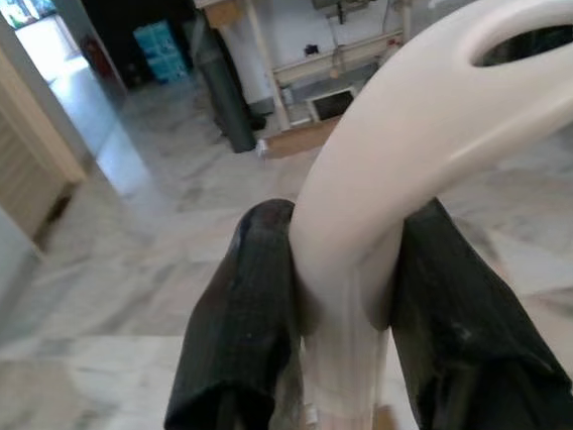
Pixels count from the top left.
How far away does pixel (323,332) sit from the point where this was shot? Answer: 8.2 cm.
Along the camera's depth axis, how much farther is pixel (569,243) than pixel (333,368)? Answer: 90.7 cm.
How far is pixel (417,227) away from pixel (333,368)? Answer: 4.2 cm.
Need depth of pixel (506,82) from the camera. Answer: 7.1 cm.
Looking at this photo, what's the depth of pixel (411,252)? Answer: 6.7 cm.
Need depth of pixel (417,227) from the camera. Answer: 6.9 cm.
